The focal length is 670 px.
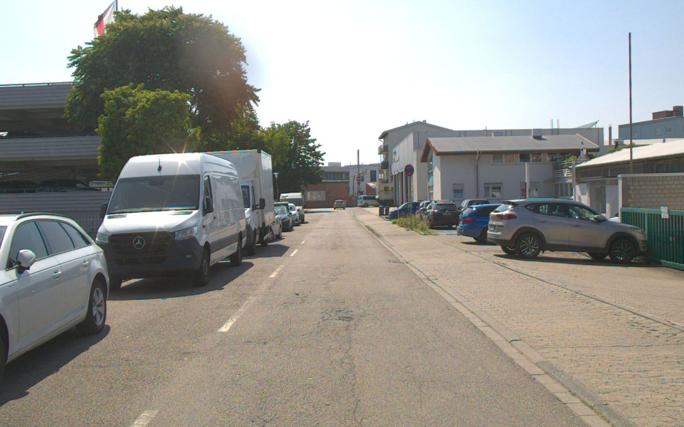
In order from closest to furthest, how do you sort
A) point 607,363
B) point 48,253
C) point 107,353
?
1. point 607,363
2. point 48,253
3. point 107,353

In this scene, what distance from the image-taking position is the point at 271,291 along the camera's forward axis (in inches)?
492

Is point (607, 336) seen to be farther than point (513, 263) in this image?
No

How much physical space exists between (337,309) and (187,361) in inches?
139

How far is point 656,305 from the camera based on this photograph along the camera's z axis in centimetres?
1033

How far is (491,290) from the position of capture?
1222 centimetres

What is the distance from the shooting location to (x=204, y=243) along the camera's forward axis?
41.6ft

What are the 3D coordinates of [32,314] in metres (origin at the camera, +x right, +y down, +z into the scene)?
(-2.81, 0.87, 6.11)

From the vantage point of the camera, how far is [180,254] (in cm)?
1205

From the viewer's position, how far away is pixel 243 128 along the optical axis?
57.9m

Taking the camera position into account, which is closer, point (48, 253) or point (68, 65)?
point (48, 253)

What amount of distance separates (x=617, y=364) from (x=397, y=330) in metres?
2.96

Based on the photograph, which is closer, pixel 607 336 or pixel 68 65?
pixel 607 336

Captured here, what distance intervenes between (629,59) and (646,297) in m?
12.1

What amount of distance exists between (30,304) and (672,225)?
1657 cm

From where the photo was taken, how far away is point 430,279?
14.5 m

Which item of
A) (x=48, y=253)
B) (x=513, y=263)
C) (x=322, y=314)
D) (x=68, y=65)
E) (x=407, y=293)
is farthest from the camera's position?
(x=68, y=65)

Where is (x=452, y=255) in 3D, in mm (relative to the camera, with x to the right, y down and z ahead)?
(3286, 1199, 19709)

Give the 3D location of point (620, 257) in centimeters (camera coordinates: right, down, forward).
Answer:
(781, 117, 1853)

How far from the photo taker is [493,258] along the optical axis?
18218 mm

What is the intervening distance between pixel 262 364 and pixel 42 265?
2.43 m

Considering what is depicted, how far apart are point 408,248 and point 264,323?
14.0 metres

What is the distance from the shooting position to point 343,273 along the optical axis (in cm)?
1576
